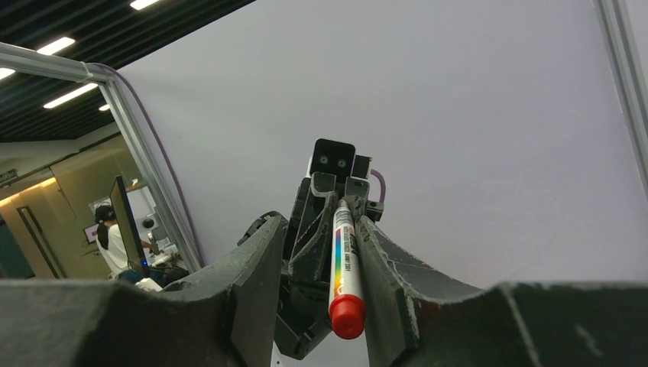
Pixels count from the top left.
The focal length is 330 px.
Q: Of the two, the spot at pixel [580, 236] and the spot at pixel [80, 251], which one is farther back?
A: The spot at pixel [80, 251].
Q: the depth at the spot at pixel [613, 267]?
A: About 737 mm.
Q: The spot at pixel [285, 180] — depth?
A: About 763 mm.
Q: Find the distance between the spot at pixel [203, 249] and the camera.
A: About 814 mm.
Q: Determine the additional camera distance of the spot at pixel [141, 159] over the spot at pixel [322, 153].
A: About 441 mm.
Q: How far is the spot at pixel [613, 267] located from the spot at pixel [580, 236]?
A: About 107 mm.
